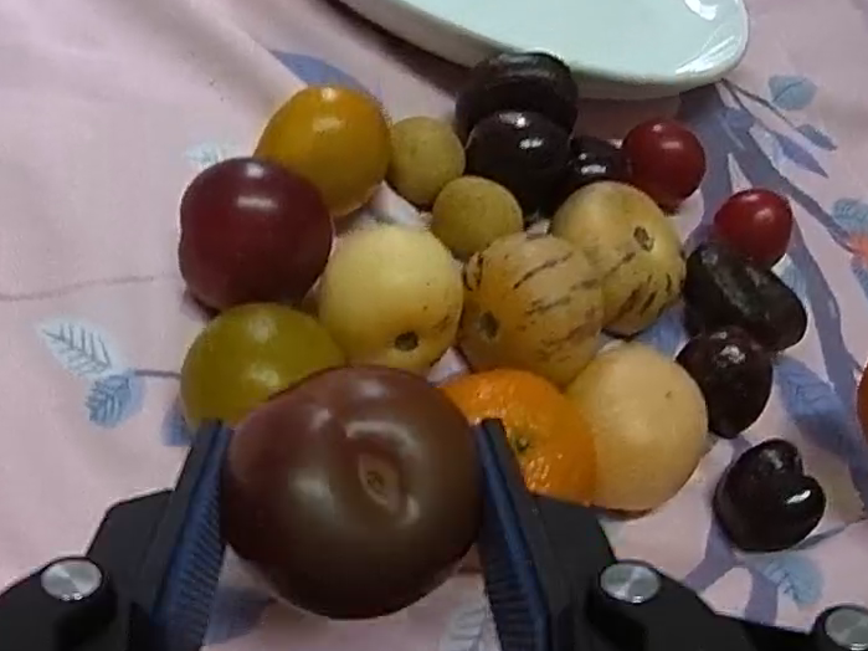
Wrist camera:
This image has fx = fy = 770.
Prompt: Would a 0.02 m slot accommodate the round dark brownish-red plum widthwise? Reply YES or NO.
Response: NO

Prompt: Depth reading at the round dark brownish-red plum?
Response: 0.097 m from the camera.

